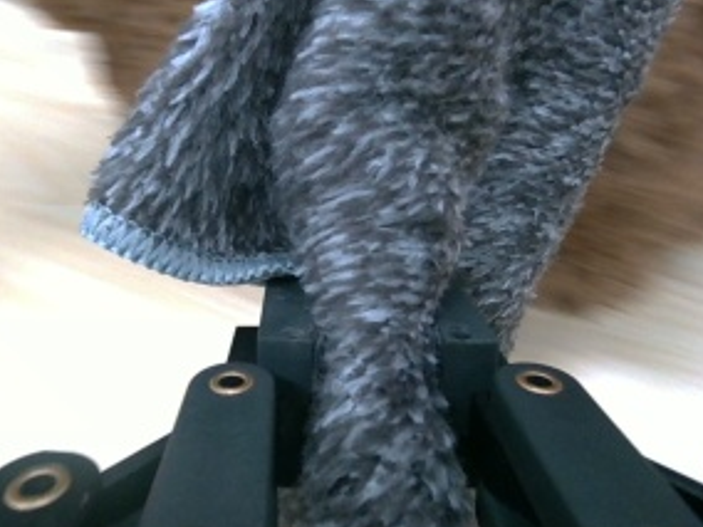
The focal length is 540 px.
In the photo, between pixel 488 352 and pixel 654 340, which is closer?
pixel 488 352

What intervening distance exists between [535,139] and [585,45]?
0.64 inches

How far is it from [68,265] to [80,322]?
0.03 meters

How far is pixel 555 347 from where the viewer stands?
7.77 inches

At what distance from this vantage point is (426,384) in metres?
0.08

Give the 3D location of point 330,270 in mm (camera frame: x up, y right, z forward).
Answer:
(-1, -3, 81)

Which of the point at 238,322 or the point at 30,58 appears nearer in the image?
the point at 238,322

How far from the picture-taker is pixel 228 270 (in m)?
0.10

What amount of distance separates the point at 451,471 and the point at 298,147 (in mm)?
52

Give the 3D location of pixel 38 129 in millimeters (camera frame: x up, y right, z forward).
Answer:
(74, -174, 285)

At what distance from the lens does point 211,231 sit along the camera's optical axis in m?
0.09

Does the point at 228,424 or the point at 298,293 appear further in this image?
the point at 298,293

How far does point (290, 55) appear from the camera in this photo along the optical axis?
85mm

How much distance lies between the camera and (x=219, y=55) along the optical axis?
8.1 centimetres

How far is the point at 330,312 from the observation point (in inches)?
3.14

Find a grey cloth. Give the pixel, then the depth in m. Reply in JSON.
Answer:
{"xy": [402, 189], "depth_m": 0.082}

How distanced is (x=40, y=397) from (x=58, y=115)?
0.17 m

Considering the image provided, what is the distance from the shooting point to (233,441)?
0.199ft
